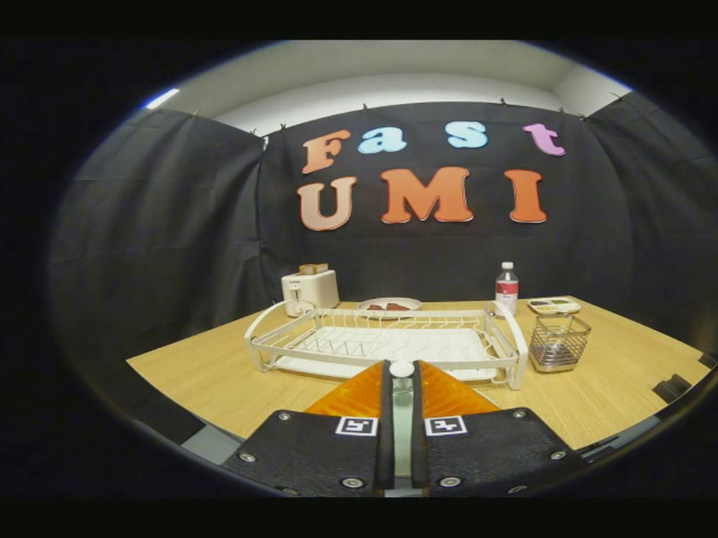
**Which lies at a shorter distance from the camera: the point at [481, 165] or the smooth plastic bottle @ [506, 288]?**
smooth plastic bottle @ [506, 288]

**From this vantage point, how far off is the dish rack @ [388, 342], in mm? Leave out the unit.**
481

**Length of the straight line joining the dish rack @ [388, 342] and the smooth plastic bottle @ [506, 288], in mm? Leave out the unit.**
341

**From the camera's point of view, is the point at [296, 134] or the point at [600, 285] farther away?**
point at [296, 134]

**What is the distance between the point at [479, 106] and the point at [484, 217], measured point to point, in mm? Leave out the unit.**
602

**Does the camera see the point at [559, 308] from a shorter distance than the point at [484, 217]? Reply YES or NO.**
YES.

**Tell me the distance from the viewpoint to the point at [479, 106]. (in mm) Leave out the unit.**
723

